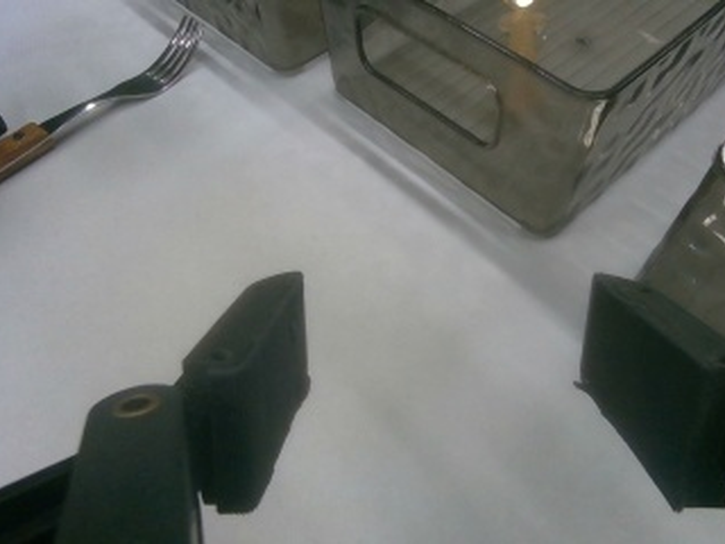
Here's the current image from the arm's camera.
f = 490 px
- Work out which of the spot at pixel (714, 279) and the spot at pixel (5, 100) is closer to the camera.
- The spot at pixel (714, 279).
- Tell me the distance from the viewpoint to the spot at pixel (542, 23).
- About 28.7 centimetres.
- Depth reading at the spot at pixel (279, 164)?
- About 24.9 centimetres.
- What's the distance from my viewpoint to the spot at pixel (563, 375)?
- About 17.9 centimetres.
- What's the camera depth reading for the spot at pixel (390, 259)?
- About 21.3 centimetres.
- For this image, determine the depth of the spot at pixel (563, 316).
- About 19.1 centimetres.
